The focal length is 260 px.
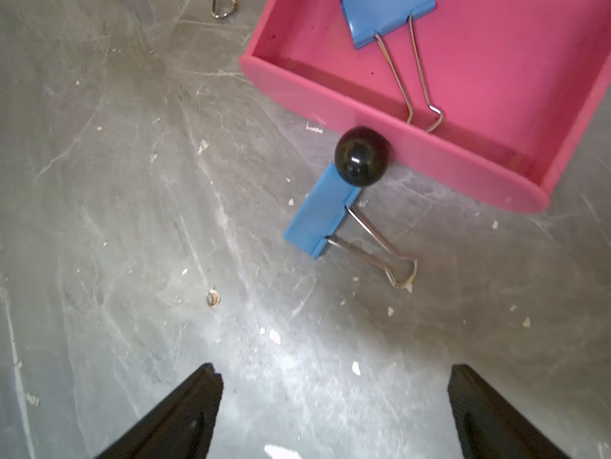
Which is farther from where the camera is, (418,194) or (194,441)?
(418,194)

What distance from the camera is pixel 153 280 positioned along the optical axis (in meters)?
0.20

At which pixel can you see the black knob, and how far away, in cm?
(361,156), 13.5 cm

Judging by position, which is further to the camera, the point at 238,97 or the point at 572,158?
the point at 238,97

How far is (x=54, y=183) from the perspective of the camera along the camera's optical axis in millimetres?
241

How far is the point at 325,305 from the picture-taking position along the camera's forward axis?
16.6 centimetres

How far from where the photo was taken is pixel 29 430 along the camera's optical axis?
0.22 m

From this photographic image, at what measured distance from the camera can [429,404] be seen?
0.14 metres

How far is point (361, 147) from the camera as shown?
13.5cm

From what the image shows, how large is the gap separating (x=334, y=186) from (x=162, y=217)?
136mm

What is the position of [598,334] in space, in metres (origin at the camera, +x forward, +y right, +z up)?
(0.123, 0.158, -0.053)

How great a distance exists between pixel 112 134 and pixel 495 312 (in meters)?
0.31

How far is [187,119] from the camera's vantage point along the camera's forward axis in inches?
8.31

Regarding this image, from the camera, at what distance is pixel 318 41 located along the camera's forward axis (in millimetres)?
176

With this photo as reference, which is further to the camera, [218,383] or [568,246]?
[568,246]

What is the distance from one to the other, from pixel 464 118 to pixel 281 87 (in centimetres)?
11.0

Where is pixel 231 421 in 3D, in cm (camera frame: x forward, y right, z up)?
(17.5, -4.8, -11.8)

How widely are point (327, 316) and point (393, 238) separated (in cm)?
6.3
